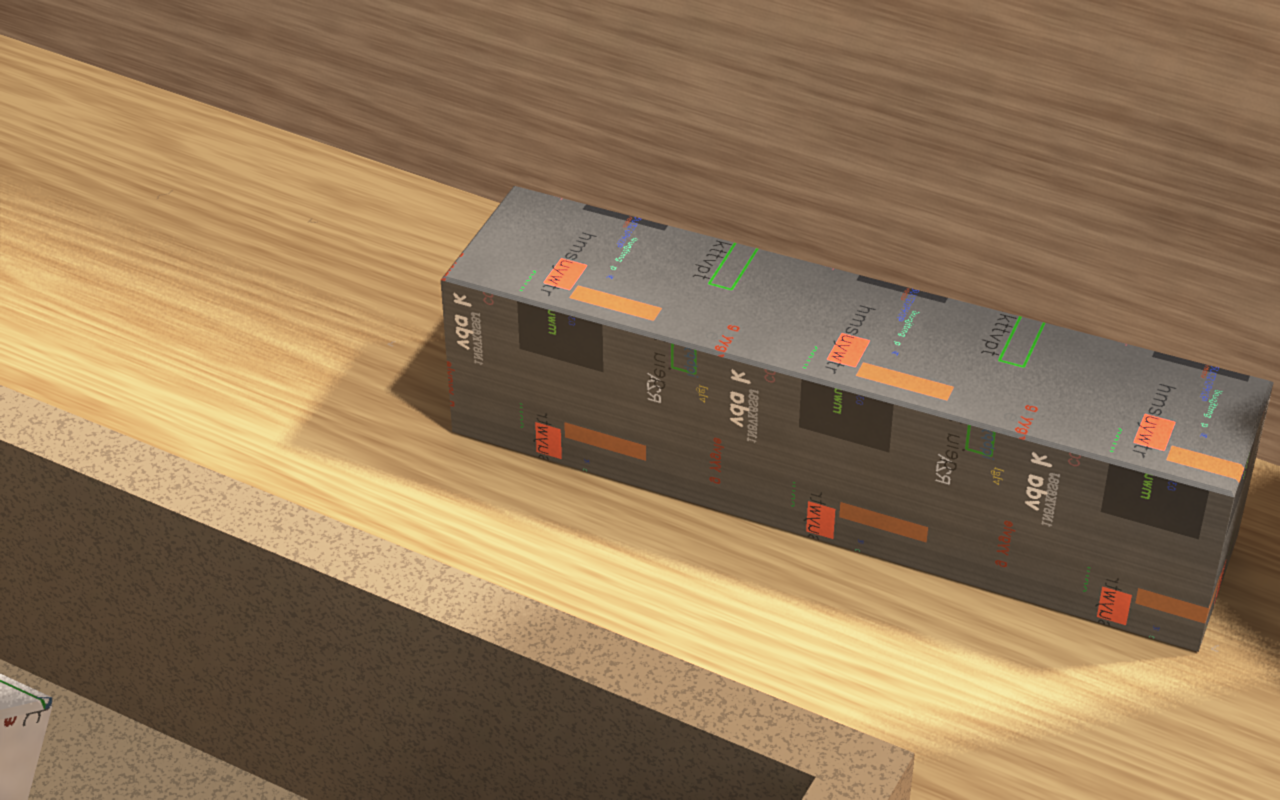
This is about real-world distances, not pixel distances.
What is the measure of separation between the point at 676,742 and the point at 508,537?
5.57 inches

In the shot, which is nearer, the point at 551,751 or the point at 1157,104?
the point at 551,751

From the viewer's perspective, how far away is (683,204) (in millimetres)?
739

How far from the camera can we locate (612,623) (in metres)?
0.52

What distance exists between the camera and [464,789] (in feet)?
1.46

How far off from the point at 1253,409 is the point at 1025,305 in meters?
0.20

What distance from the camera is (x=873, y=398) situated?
1.643 feet

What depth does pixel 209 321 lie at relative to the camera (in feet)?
1.95

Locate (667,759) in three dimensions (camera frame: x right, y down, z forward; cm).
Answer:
(0.5, 6.2, 40.8)

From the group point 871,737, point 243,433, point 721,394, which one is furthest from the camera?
point 243,433

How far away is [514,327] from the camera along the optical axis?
0.53 metres

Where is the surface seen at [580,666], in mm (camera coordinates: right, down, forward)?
(-10, 46, 408)

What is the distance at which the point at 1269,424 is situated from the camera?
26.65 inches

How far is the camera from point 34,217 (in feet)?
2.06

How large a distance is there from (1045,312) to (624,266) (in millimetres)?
201

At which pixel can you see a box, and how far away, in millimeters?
(856, 411), 505 millimeters

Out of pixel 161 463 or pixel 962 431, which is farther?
pixel 962 431

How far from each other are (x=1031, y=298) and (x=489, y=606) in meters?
0.32
